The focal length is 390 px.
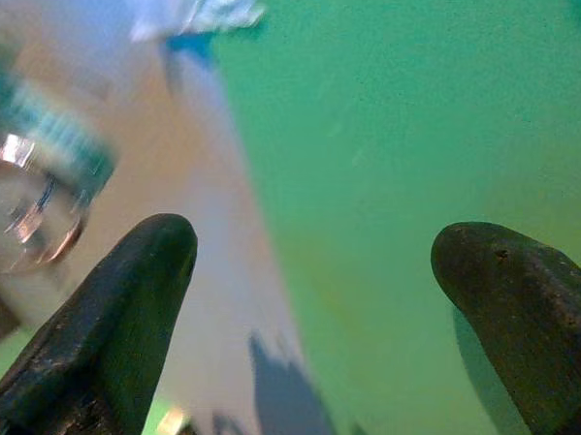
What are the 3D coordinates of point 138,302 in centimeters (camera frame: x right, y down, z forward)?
(-2.6, 1.5, 6.9)

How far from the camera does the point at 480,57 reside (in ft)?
0.357

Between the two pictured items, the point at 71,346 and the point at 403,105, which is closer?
the point at 71,346

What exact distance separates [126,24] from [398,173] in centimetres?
15.3

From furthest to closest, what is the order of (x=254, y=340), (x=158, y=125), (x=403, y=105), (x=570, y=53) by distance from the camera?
(x=254, y=340) > (x=158, y=125) > (x=403, y=105) > (x=570, y=53)

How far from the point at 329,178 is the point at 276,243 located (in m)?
0.057

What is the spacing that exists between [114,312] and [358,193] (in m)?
0.112

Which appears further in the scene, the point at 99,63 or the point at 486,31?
the point at 99,63

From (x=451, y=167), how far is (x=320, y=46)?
0.061m

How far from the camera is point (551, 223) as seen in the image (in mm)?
117

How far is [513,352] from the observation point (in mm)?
76

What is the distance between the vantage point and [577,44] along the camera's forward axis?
0.314ft

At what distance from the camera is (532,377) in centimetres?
7.0

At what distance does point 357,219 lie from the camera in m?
0.163

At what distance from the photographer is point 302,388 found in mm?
264

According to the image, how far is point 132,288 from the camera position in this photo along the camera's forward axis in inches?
2.68

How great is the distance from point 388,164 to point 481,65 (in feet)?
0.145

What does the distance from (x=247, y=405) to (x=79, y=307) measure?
0.988ft

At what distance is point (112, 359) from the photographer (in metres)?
0.061

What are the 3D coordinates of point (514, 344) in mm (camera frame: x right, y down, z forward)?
(42, 24, 75)

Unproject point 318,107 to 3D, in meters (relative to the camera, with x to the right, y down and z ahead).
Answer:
(0.011, -0.042, 0.148)

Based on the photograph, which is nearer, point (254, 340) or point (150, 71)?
point (150, 71)

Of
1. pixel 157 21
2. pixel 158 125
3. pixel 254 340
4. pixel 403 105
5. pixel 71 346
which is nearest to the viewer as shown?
pixel 71 346
